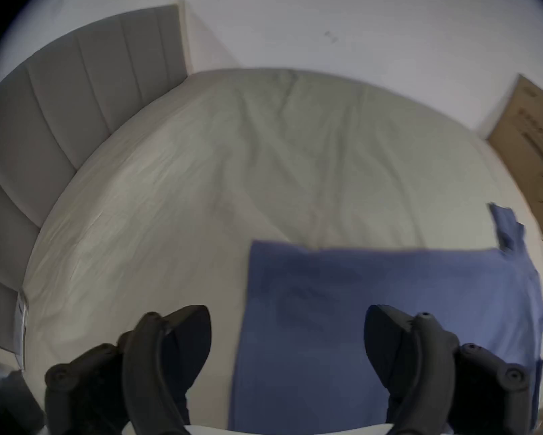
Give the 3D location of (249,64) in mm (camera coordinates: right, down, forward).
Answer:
(-103, -624, 616)

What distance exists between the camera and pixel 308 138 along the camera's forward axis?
294 mm

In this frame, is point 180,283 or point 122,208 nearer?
point 180,283

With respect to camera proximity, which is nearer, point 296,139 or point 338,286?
point 338,286

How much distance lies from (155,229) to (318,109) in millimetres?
375

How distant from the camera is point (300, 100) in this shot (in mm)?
392

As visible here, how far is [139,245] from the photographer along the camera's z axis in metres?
0.191

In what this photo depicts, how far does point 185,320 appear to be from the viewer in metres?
0.075

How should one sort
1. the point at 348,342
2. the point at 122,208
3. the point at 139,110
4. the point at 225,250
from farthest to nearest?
1. the point at 139,110
2. the point at 122,208
3. the point at 225,250
4. the point at 348,342

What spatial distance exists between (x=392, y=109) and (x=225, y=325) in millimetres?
609

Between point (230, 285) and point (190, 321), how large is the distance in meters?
0.088

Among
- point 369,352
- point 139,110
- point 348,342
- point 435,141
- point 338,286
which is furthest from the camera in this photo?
point 139,110

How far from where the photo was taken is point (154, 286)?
164 mm

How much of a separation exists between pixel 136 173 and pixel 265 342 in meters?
0.307

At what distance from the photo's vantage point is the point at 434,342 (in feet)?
0.128

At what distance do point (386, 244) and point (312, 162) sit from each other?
14.7 centimetres

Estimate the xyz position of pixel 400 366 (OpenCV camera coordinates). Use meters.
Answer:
(0.048, 0.057, 0.046)

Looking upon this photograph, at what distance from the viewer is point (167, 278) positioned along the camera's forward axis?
0.556 ft

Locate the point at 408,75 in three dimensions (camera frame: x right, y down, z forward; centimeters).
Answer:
(51.9, -57.1, 48.1)

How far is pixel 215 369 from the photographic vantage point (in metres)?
0.123

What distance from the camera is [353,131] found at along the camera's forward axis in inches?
12.37

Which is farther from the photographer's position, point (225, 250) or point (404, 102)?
point (404, 102)

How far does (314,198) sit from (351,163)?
9.6cm
